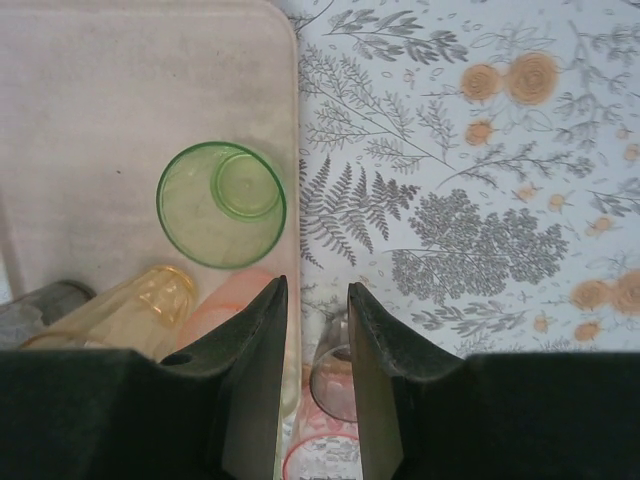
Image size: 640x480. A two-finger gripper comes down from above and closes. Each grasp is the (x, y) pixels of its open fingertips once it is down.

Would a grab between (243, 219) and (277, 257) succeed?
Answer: Yes

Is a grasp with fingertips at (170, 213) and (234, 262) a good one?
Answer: No

